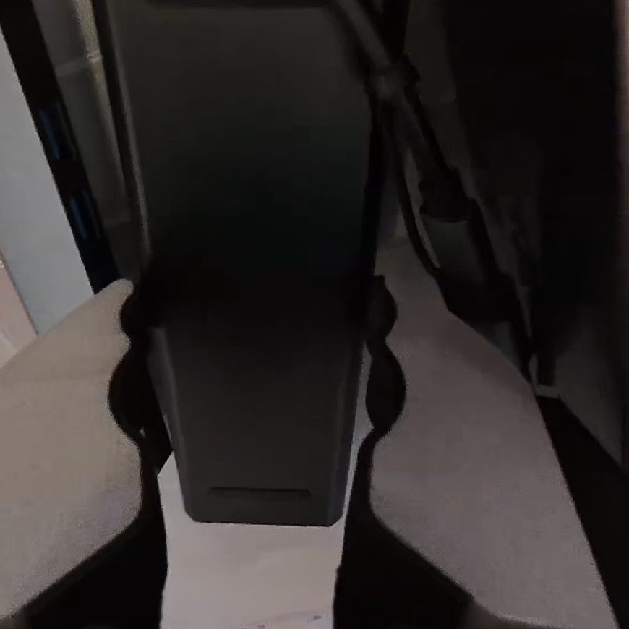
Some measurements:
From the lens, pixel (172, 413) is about fourteen centimetres away.
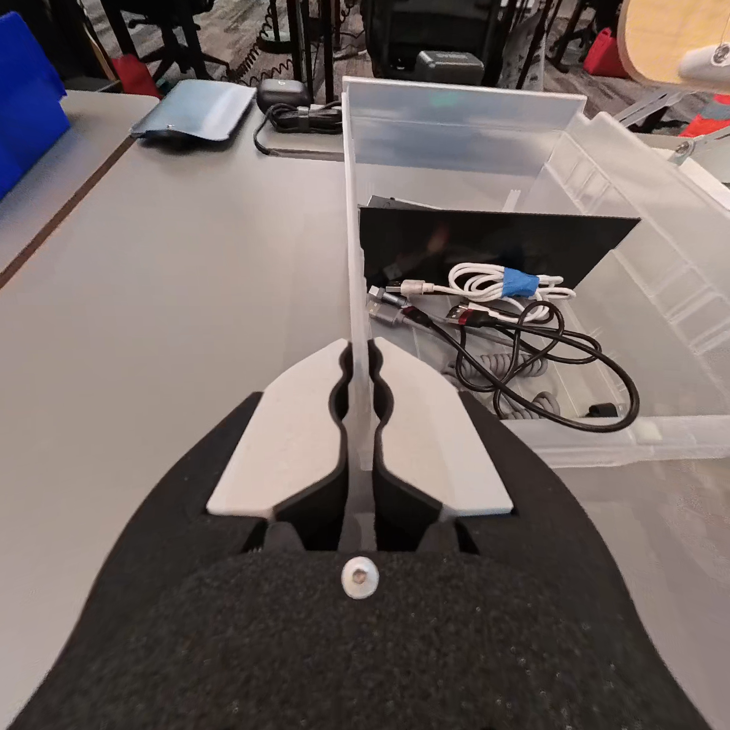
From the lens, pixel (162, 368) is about twenty-one centimetres away.
